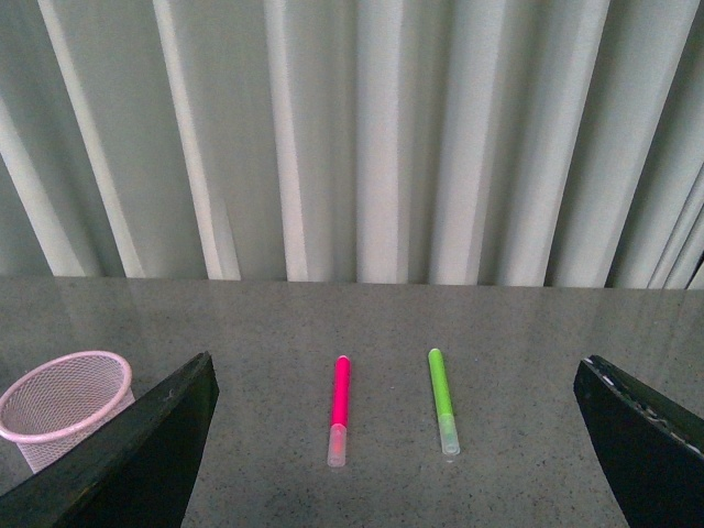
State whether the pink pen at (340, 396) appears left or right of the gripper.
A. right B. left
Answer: B
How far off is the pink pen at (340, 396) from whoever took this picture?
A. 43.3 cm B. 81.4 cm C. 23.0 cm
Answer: A
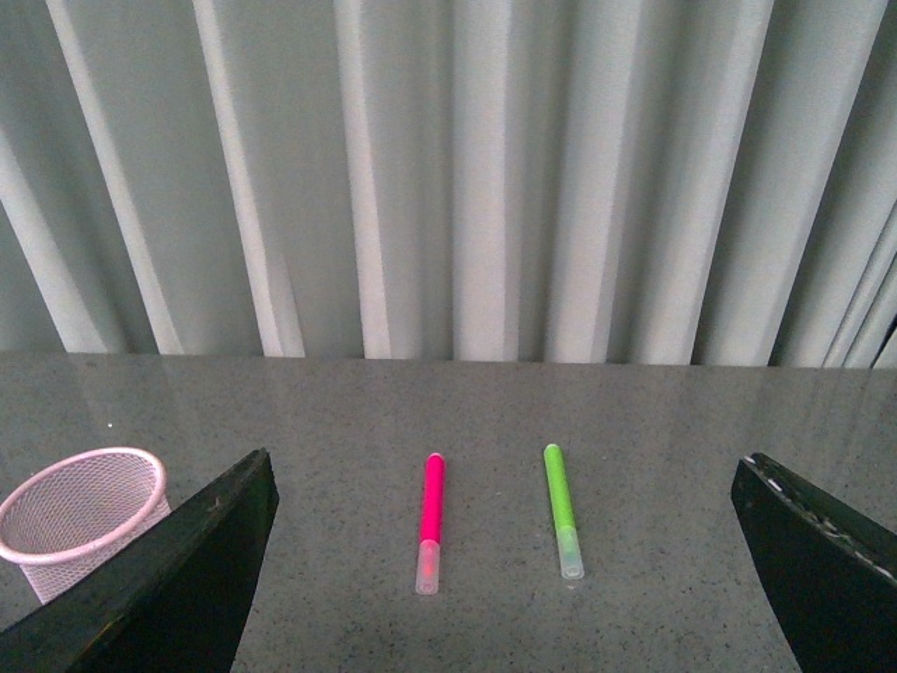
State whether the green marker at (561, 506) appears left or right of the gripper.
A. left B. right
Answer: B
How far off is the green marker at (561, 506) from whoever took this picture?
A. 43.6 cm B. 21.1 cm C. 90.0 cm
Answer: A
